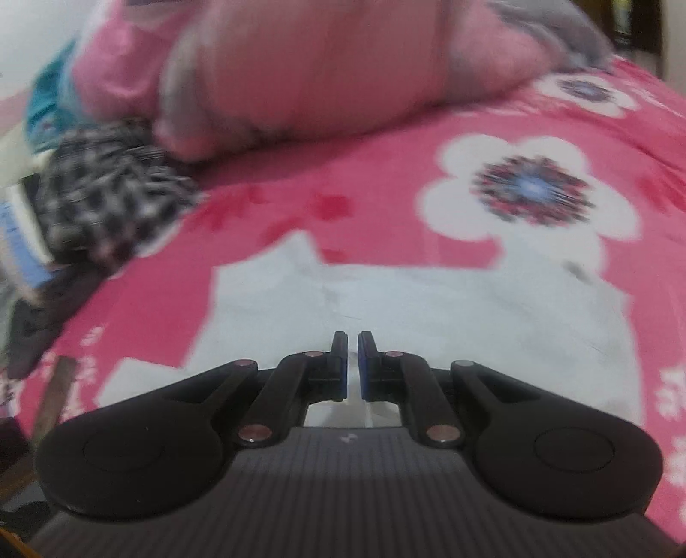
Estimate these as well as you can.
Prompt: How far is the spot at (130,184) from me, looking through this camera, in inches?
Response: That's 17.5in.

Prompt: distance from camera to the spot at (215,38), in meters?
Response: Depth: 0.291m.

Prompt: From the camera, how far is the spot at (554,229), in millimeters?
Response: Close to 260mm.

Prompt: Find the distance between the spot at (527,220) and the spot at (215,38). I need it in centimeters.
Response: Somewhere around 41.1cm.

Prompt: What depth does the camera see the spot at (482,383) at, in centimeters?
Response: It's about 7.3cm away.

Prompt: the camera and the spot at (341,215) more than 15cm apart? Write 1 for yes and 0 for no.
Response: 1

